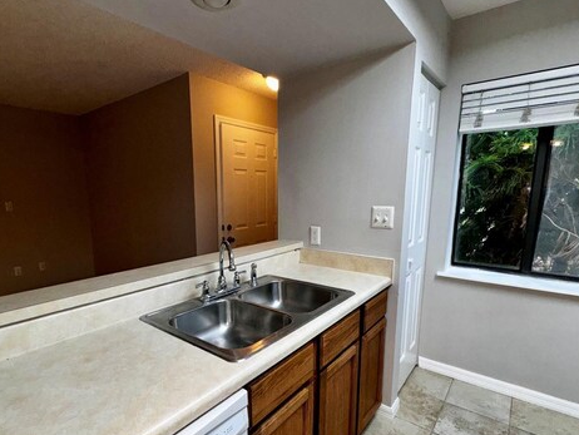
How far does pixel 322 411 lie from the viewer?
1.26m

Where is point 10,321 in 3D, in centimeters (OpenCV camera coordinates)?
(-85, 32, 87)

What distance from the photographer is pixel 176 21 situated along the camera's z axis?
140 cm

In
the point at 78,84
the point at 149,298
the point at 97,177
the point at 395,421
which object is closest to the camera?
the point at 149,298

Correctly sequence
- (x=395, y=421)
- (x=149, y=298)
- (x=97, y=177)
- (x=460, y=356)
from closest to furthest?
(x=149, y=298)
(x=395, y=421)
(x=460, y=356)
(x=97, y=177)

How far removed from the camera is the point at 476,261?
237 cm

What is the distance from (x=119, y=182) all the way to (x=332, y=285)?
129 inches

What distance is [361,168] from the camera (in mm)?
1885

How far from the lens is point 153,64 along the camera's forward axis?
9.09 ft

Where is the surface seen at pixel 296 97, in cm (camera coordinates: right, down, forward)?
(2, -73, 209)

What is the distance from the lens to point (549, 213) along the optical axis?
84.2 inches

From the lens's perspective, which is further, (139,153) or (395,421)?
(139,153)

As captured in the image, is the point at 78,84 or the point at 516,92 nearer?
the point at 516,92

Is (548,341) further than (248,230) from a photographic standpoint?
No

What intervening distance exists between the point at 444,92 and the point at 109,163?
368cm

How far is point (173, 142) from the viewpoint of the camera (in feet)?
10.2

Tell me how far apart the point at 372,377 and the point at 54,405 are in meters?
1.54

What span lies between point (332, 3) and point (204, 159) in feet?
6.59

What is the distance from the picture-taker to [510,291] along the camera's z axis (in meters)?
2.15

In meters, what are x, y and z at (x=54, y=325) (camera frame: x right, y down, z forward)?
(-0.78, 0.36, 0.96)

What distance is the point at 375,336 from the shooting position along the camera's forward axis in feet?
5.67

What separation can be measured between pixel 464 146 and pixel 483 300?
40.3 inches

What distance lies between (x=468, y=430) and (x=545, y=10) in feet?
7.67
